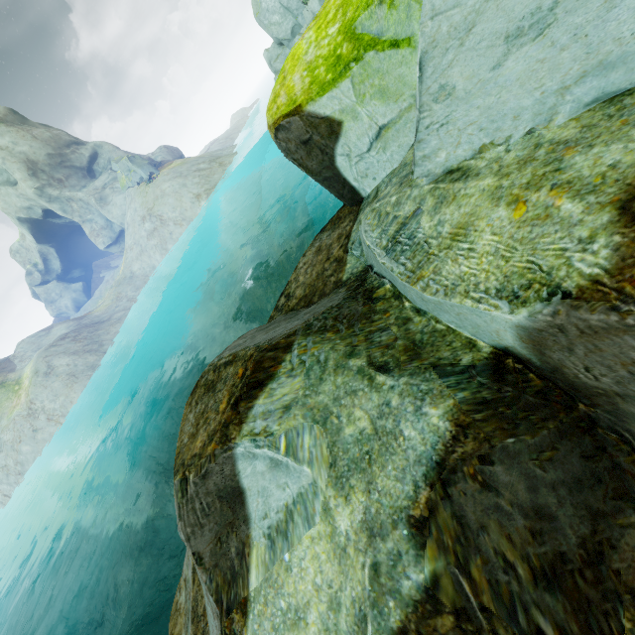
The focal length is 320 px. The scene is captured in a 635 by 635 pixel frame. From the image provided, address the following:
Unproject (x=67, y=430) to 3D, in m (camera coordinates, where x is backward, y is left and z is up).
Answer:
(-26.42, 20.77, -9.37)

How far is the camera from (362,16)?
9.48 feet

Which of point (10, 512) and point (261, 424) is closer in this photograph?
point (261, 424)

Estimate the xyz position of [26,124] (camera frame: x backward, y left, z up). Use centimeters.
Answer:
(-4788, 4391, 2910)

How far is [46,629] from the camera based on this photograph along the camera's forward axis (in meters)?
20.1

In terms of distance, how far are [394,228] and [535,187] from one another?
2.99 ft

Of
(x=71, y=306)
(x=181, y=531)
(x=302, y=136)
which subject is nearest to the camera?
(x=181, y=531)

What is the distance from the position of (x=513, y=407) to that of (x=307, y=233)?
1963cm

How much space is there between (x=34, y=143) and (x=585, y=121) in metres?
65.6

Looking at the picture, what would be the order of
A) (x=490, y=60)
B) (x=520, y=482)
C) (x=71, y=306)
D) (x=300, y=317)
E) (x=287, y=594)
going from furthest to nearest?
(x=71, y=306) → (x=300, y=317) → (x=287, y=594) → (x=490, y=60) → (x=520, y=482)

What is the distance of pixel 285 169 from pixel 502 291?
27.3m

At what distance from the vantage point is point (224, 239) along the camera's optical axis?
1303 inches

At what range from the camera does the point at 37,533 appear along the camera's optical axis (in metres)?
24.8

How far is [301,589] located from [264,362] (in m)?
1.22

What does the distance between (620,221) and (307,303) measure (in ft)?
9.53

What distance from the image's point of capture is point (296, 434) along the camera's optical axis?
1.79m

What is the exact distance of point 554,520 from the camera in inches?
40.4

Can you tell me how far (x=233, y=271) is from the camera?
3073 cm

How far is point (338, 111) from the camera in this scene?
3.21 meters

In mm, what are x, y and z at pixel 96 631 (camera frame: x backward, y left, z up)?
(-19234, 13374, -19024)

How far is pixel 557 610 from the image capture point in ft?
3.16

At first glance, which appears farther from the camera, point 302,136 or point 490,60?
point 302,136
